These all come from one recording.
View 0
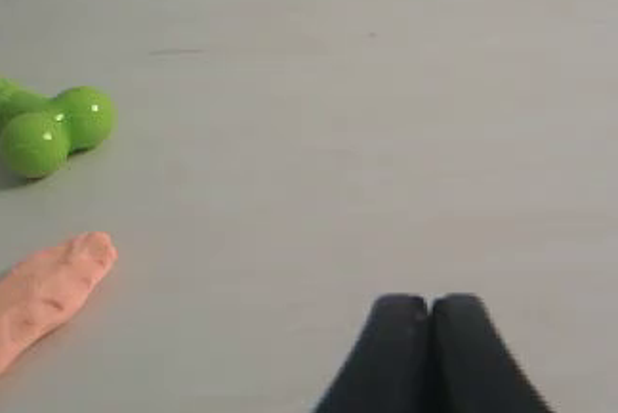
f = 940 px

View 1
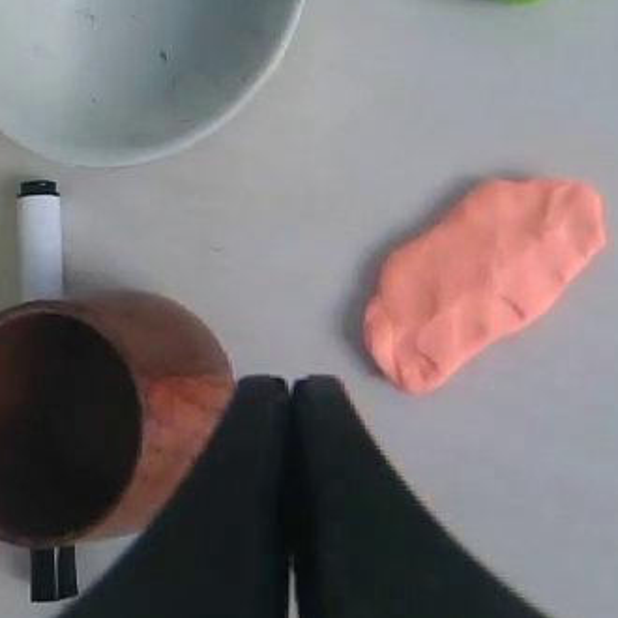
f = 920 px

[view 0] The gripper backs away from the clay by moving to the right.
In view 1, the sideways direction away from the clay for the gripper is left.
